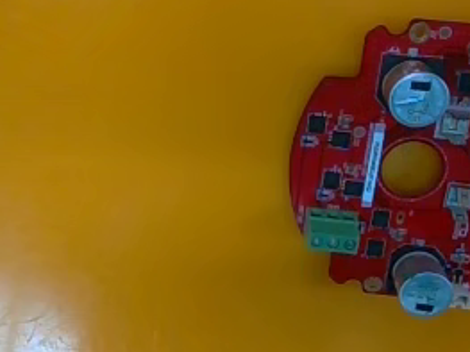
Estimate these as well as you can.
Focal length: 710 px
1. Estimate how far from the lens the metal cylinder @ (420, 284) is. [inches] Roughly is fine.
8
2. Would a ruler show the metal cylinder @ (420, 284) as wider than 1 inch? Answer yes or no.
no
